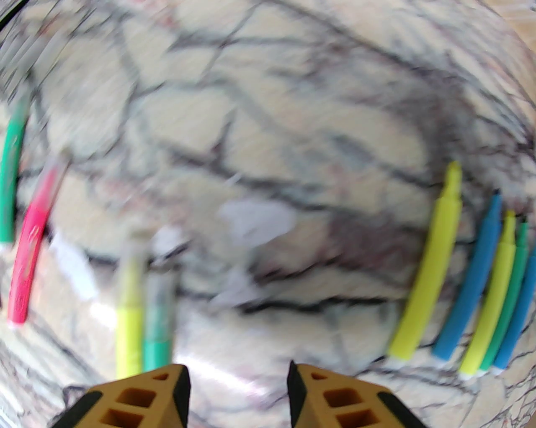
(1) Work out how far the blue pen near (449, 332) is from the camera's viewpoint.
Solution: 4.7 inches.
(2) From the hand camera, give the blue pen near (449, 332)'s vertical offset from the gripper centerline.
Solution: 1.2 inches down.
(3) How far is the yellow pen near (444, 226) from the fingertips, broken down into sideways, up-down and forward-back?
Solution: 4.3 inches to the right, 0.9 inches up and 1.9 inches forward.
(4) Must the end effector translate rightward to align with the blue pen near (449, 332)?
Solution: Yes.
